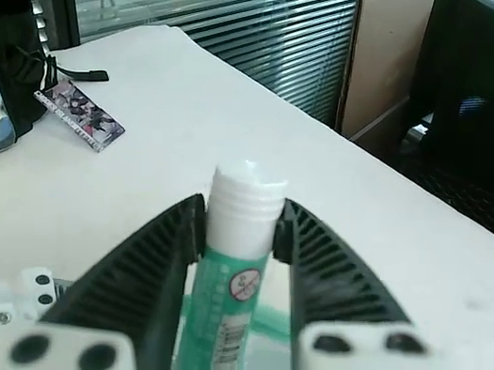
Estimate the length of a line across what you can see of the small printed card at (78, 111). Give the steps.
Real span: about 8.7 cm
Opposite edges: (52, 88), (112, 141)
Span in the image = sqrt((112 - 52)^2 + (141 - 88)^2) = 80 px
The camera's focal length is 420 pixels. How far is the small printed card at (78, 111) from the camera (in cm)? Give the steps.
Distance = focal length * real span / span in the image = 420 * 8.7 / 80 = 45.7 cm
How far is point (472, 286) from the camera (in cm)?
36.3
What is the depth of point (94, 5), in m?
0.702
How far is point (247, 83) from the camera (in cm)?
54.1
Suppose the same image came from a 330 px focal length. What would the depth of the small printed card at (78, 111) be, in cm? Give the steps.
Distance = focal length * real span / span in the image = 330 * 8.7 / 80 = 35.9 cm
